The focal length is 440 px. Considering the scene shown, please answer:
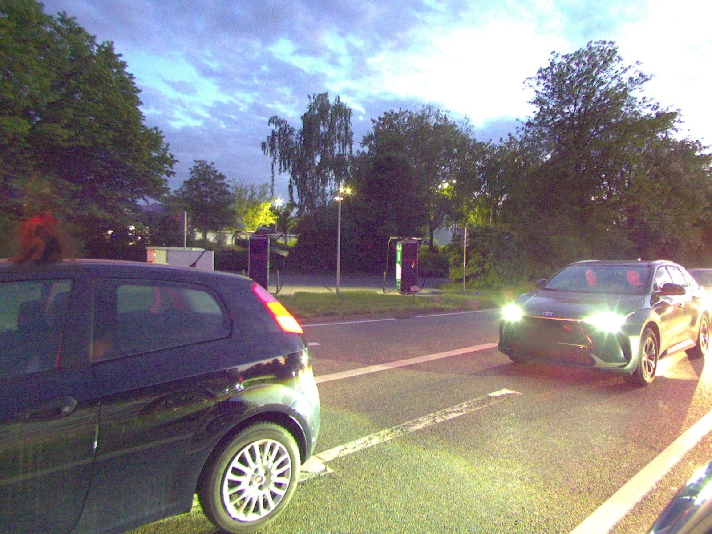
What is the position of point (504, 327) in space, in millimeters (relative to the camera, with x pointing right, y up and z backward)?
(2242, -884, -6731)

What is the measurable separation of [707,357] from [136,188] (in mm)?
25540

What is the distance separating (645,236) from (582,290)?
133ft

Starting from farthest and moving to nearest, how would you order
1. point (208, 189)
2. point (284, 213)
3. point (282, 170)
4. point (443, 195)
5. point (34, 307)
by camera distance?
point (284, 213), point (208, 189), point (443, 195), point (282, 170), point (34, 307)

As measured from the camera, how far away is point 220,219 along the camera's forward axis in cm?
4633

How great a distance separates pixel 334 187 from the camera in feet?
117

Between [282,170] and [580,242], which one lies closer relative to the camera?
[580,242]

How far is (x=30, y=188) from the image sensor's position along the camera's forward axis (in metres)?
18.0

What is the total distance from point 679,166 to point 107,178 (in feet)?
129

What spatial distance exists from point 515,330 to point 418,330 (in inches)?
155

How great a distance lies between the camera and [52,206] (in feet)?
66.6

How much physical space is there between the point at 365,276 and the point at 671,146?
28.8m

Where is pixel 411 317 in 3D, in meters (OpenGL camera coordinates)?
(1.54, -1.34, -12.20)

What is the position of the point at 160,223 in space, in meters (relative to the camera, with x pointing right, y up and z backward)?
(-15.85, 3.37, -35.59)

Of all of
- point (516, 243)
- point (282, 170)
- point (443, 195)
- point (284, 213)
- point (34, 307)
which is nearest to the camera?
point (34, 307)

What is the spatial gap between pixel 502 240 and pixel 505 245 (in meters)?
0.60

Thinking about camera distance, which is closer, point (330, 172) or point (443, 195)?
point (330, 172)

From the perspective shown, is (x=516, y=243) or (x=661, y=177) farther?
(x=661, y=177)

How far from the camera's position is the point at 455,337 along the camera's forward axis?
907 centimetres

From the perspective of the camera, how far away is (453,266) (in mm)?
24208

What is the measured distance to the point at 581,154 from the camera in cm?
3320

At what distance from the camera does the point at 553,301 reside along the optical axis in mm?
6117

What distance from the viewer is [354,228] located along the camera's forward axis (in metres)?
35.8
